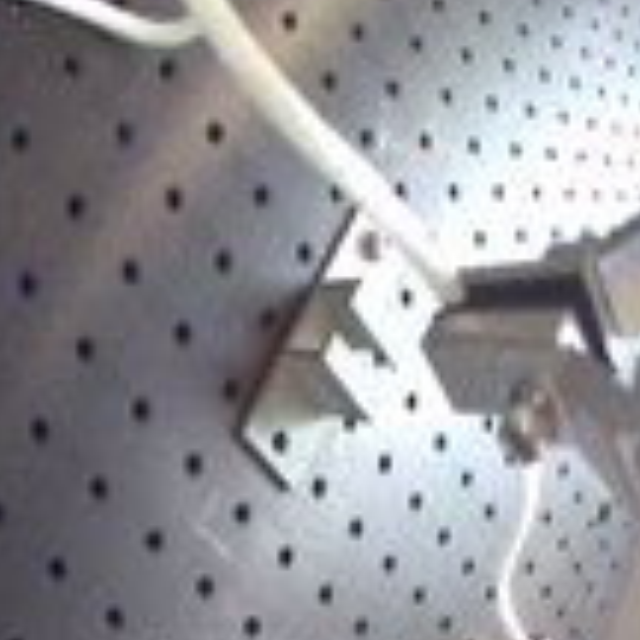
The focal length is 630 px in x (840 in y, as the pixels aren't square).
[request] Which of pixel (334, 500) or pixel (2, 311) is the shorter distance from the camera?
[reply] Pixel (2, 311)
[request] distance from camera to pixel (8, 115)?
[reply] Around 17.1 centimeters
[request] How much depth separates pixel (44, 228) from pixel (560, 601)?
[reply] Around 16.6 centimeters
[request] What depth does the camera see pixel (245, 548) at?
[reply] Around 22.1 centimeters
